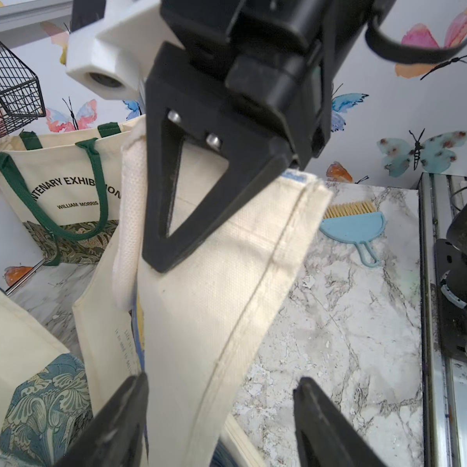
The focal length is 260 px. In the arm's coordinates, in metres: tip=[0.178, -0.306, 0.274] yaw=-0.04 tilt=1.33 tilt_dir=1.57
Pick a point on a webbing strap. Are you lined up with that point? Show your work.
Webbing strap: at (128, 219)
Where the gripper would land if lowered vertically: (221, 400)
Offset right in the picture ≈ -0.040 m
Offset up in the picture ≈ 0.065 m
Picture right, in the arm's axes = (cos(yaw), sin(yaw)) = (cos(-0.04), sin(-0.04)) = (0.999, -0.040)
Picture up, in the arm's axes = (-sin(yaw), cos(yaw)) = (0.040, 0.999)
Move = offset right × picture right + offset up × picture up = -0.040 × (0.999, -0.040) + 0.065 × (0.040, 0.999) = (-0.037, 0.067) m
New position = tip + move = (0.178, -0.306) + (-0.037, 0.067) = (0.141, -0.239) m
Length of the move = √((-0.037)² + 0.067²) = 0.077 m
Lined up (within 0.02 m)? 0.077 ≥ 0.02, so no
